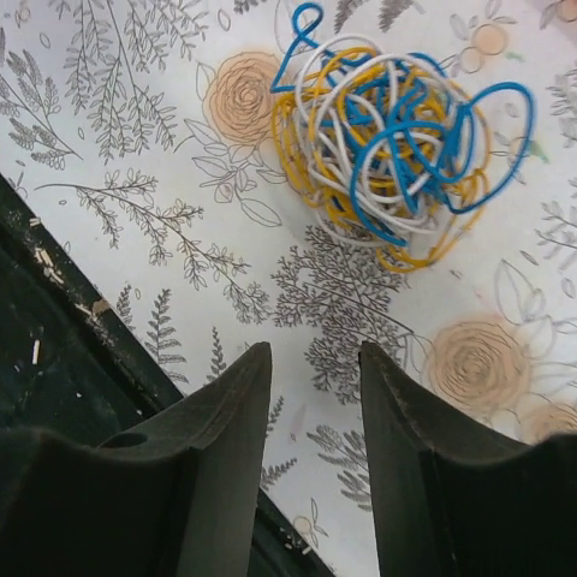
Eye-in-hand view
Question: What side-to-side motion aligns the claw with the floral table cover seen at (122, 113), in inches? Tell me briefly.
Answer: For the floral table cover: 3.5 inches to the left.

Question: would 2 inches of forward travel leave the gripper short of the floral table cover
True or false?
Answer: true

